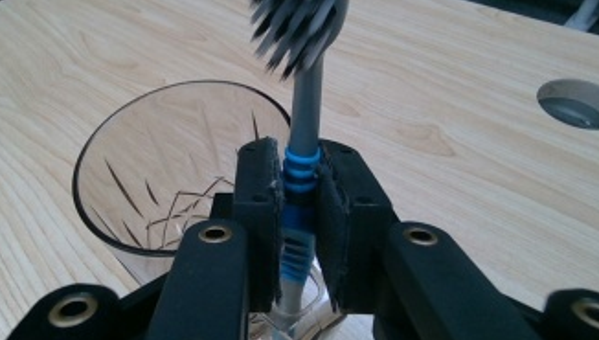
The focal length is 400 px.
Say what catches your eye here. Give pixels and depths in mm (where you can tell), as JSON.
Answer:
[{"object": "toothbrush", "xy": [302, 78]}, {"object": "mug", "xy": [168, 168], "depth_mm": 178}]

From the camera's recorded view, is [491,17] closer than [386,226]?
No

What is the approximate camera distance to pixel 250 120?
16.0cm

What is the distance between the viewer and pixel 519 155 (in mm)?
259

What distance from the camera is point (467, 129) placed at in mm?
273

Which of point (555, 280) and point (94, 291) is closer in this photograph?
point (94, 291)

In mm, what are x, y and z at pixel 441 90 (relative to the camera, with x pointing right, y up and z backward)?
(102, 57, -298)

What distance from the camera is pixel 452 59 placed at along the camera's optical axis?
1.049ft

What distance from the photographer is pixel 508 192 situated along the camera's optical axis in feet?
0.792

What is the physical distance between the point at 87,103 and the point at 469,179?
0.283 meters

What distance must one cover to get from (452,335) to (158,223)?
160 mm

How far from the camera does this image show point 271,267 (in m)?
0.081

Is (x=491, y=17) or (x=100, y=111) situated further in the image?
(x=491, y=17)

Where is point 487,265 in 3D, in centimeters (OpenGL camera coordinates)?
(9.5, -4.8, -21.3)

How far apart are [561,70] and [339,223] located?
0.303 metres

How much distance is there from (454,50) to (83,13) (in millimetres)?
363

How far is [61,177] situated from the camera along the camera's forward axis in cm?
25.9

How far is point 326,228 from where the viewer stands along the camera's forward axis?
0.295ft
